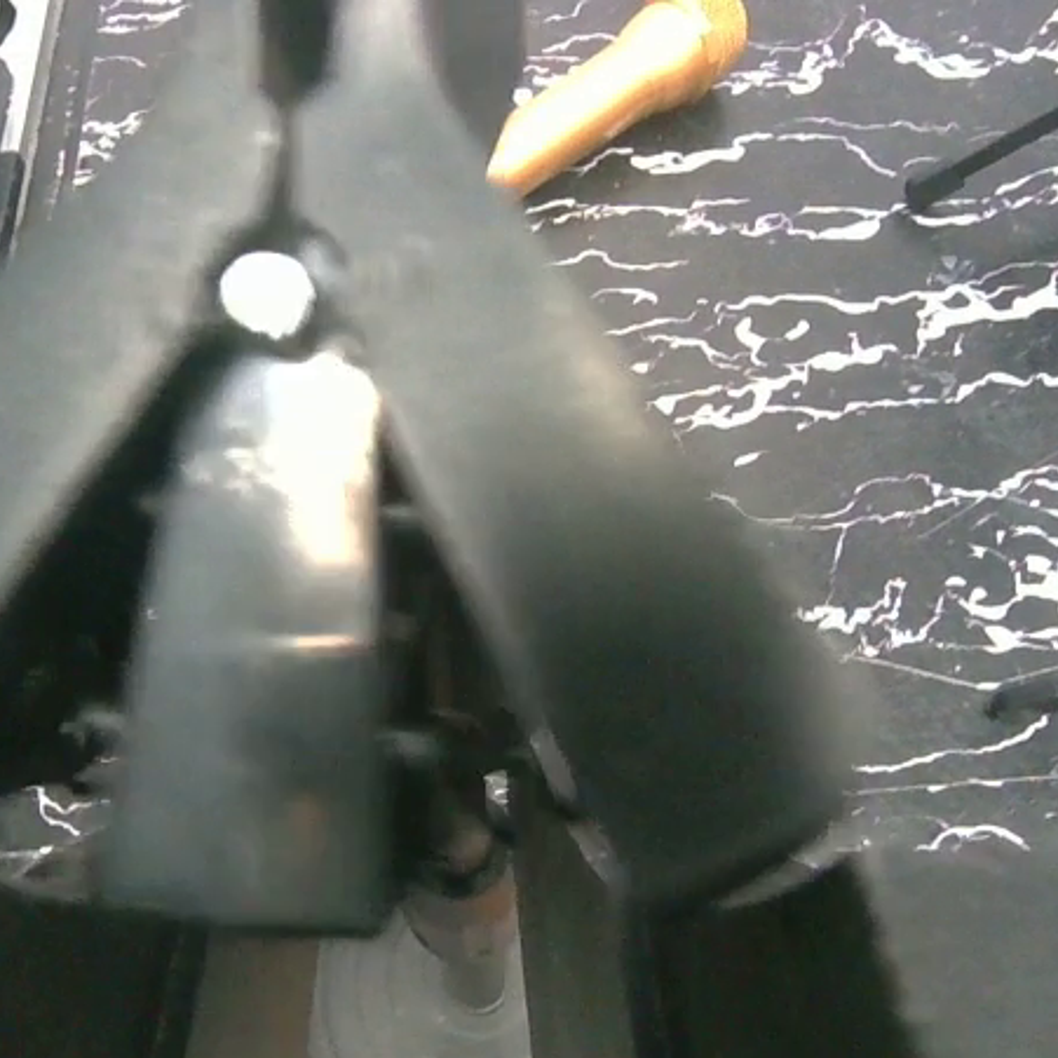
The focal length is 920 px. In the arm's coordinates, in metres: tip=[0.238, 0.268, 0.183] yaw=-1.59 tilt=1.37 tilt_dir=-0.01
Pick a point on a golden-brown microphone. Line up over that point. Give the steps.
Golden-brown microphone: pixel (672, 52)
Where the gripper would land: (421, 694)
Offset right in the picture ~ 0.103 m
Offset up in the picture ~ 0.349 m
Picture right, in the arm's axes = (cos(yaw), sin(yaw)) = (cos(-1.59), sin(-1.59)) = (-0.019, -1.000)
Picture up, in the arm's axes = (-sin(yaw), cos(yaw)) = (1.000, -0.019)
Move = offset right * picture right + offset up * picture up = 0.103 * (-0.019, -1.000) + 0.349 * (1.000, -0.019) = (0.347, -0.110) m
Target = tip + move = (0.238, 0.268) + (0.347, -0.110) = (0.585, 0.158) m
Distance to move = sqrt(0.347**2 + (-0.110)**2) = 0.364 m
Lined up before moving (within 0.02 m)? 0.364 >= 0.02, so no
